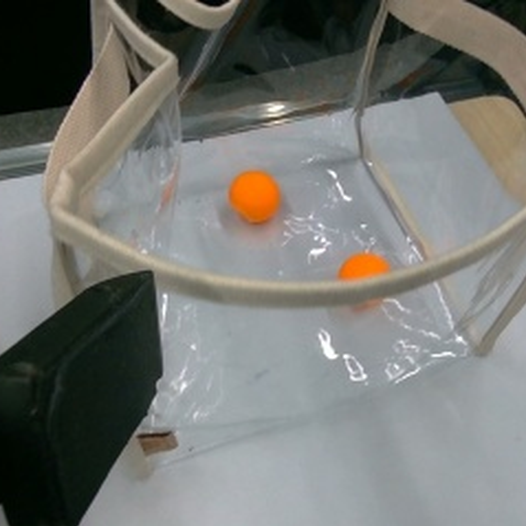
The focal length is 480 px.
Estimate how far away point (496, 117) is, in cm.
49.0
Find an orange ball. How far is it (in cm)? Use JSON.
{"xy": [254, 188], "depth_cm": 37.9}
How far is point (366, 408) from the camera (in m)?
0.32
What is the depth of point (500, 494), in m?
0.30
